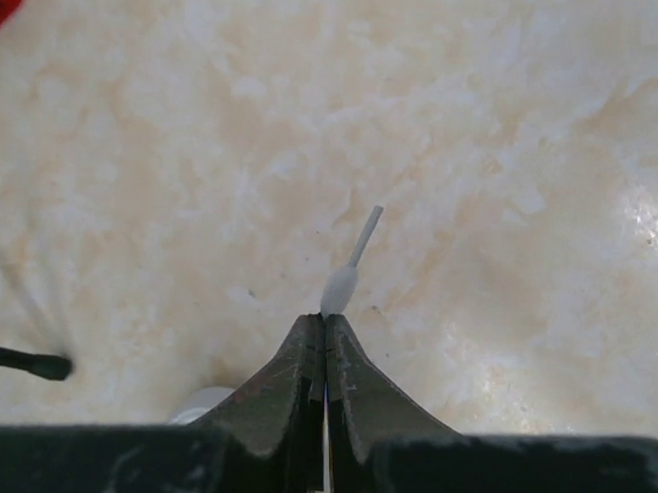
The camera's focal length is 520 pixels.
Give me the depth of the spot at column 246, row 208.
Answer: Its depth is about 344mm.
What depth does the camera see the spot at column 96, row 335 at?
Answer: The camera is 392mm from the spot at column 96, row 335.
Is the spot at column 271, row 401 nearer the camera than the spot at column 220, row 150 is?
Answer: yes
